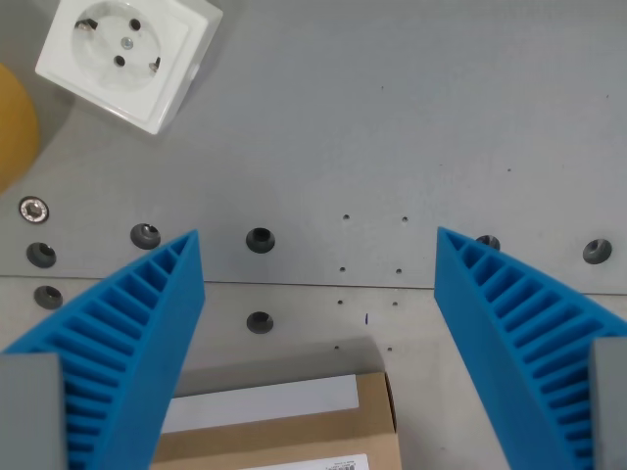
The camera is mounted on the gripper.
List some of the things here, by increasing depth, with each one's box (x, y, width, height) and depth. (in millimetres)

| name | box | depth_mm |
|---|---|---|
| white power socket | [35, 0, 187, 134] | 288 |
| yellow round object | [0, 64, 39, 129] | 311 |
| cardboard box | [151, 373, 251, 97] | 370 |

